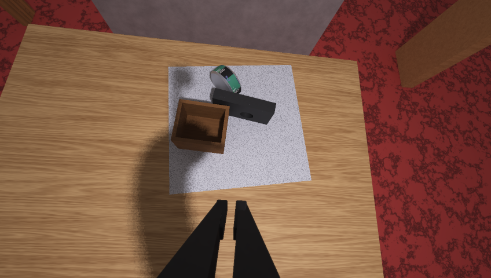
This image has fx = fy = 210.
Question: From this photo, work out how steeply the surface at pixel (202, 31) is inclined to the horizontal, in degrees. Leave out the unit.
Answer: 90

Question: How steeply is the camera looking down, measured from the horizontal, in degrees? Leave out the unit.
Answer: 73

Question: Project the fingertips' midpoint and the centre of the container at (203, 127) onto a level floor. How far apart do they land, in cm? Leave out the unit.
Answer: 17

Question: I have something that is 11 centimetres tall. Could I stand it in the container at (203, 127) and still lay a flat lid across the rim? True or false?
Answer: False.

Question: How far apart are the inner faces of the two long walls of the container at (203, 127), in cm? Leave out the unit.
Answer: 8

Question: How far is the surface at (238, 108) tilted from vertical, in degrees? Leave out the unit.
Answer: 0

